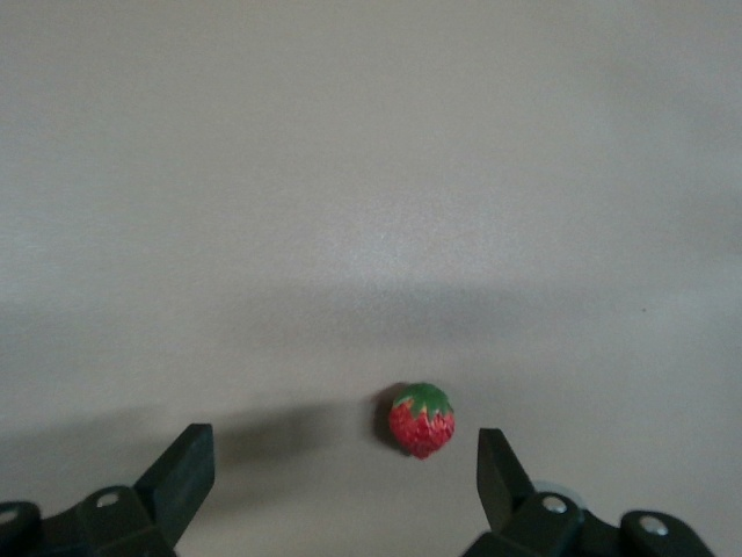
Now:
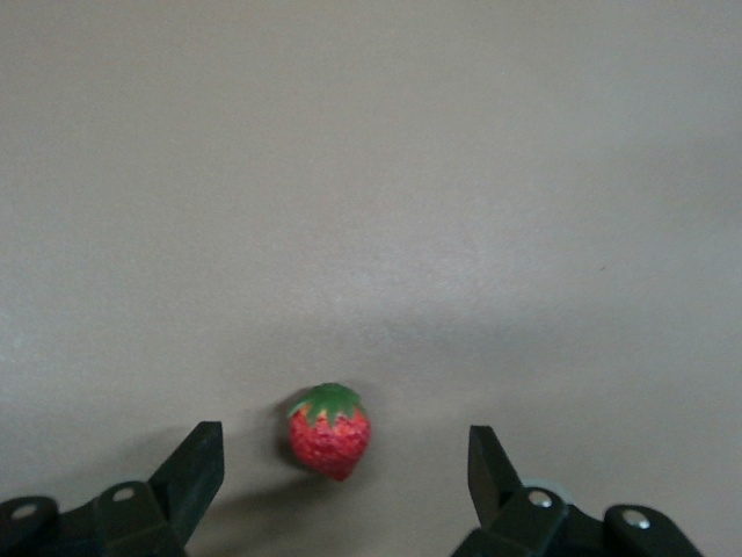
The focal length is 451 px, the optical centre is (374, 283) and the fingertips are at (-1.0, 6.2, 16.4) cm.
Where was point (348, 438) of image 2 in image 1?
[440, 431]
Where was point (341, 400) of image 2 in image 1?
[437, 400]
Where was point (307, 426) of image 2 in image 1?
[410, 417]
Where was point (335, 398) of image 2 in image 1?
[433, 398]
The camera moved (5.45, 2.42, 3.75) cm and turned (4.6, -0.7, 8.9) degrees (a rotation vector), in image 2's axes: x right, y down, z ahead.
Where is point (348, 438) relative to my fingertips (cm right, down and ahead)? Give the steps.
In image 1: (440, 431)
Lens distortion: small
Without the rotation = (440, 431) rotated by (-4.6, 0.7, -8.9) degrees = (473, 460)
Disparity in x = 473 − 348 = 125 px
Pixels from centre = 473 − 374 = 99 px
Depth = (focal length × move right − pixels from centre × move ahead) ÷ disparity = (451 × 5.45 − 99 × 3.75) ÷ 125 = (2457.95 − 371.25) ÷ 125 = 2086.7 ÷ 125 = 16.7 cm
Right of the camera = (x − centre x) × depth ÷ focal length = (348 − 374) × 16.7 ÷ 451 = -1.0 cm
Down from the camera = (y − centre y) × depth ÷ focal length = (438 − 283) × 16.7 ÷ 451 = 5.7 cm
Offset = (right, down, depth) − fingertips = (-1.0, 5.7, 16.7) − (-1.0, 6.2, 16.4) = (0.0, -0.5, 0.3) cm
Is that point where the fingertips would close? yes
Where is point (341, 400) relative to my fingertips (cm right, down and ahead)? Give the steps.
In image 1: (437, 400)
Lens distortion: small
Without the rotation = (437, 400) rotated by (-4.6, 0.7, -8.9) degrees = (465, 428)
Disparity in x = 465 − 341 = 124 px
Pixels from centre = 465 − 374 = 91 px
Depth = (focal length × move right − pixels from centre × move ahead) ÷ disparity = (451 × 5.45 − 91 × 3.75) ÷ 124 = (2457.95 − 341.25) ÷ 124 = 2116.7 ÷ 124 = 17.1 cm
Right of the camera = (x − centre x) × depth ÷ focal length = (341 − 374) × 17.1 ÷ 451 = -1.3 cm
Down from the camera = (y − centre y) × depth ÷ focal length = (400 − 283) × 17.1 ÷ 451 = 4.4 cm
Offset = (right, down, depth) − fingertips = (-1.3, 4.4, 17.1) − (-1.0, 6.2, 16.4) = (-0.3, -1.8, 0.7) cm
Is that point where the fingertips would close? maybe
